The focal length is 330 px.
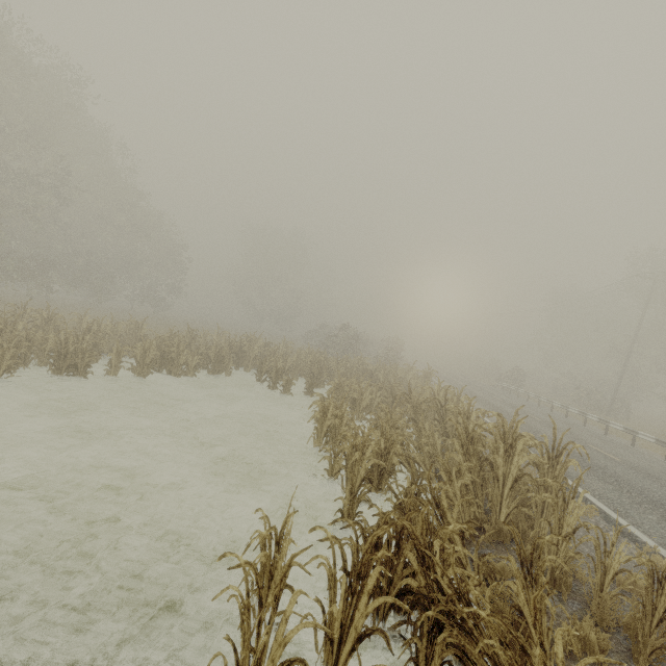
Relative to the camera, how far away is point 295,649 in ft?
12.5

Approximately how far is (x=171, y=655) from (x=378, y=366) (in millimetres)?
16813

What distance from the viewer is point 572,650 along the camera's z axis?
3570 millimetres

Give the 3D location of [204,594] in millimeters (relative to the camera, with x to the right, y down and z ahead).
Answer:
(-1660, 3380, 4301)

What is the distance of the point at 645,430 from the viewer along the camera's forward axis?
23.5 meters

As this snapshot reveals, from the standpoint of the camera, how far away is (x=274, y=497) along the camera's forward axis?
22.8 feet

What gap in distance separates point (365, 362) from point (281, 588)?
17573mm

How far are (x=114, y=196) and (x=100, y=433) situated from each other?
29.0 metres

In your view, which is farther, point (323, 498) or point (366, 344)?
point (366, 344)

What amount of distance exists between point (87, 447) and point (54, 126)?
26683 millimetres

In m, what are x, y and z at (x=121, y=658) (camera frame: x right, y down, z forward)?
(-2.15, 3.29, 3.37)

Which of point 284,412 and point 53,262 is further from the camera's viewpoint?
point 53,262

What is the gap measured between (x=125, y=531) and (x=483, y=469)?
6174 millimetres

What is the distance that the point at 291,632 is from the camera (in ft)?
8.63

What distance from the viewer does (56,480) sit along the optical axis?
6.06 metres

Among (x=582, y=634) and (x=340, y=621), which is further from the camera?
(x=582, y=634)

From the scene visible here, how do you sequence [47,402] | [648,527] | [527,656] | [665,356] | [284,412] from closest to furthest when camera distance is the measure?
[527,656] → [648,527] → [47,402] → [284,412] → [665,356]

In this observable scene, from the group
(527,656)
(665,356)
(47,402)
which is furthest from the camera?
(665,356)

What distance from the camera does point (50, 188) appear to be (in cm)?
1962

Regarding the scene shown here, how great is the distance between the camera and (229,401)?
43.2 ft
